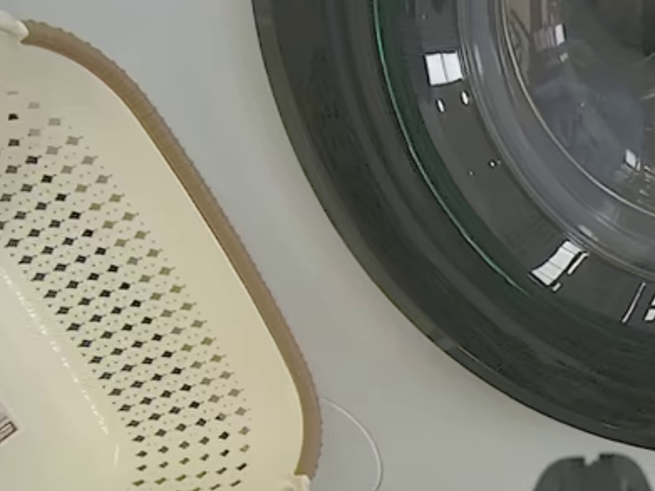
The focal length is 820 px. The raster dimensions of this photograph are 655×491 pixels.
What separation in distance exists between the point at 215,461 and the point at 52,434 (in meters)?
0.093

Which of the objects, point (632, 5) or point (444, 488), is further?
point (444, 488)

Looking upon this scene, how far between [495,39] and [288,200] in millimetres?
156

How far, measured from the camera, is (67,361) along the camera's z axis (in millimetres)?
567

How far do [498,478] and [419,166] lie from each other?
0.231 meters

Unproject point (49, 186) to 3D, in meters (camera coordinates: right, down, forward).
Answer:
(-0.149, -0.030, 0.537)

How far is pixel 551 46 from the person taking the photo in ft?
1.442

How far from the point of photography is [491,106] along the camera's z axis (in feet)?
1.469

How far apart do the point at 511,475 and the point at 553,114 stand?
24.3 centimetres

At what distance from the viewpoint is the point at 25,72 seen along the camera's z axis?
0.480m

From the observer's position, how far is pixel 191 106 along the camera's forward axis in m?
0.518

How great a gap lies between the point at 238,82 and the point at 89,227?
0.410 ft

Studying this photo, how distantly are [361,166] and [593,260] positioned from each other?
13.2 centimetres

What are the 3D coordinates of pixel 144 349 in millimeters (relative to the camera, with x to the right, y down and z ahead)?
(-107, 66, 558)

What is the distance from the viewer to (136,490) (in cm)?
54.4

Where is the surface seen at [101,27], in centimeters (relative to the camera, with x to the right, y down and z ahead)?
(-11.7, -11.7, 52.3)

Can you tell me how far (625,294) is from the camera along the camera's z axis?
423 millimetres

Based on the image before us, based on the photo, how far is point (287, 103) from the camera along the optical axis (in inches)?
17.81

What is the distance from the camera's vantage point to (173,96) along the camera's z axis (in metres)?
0.520
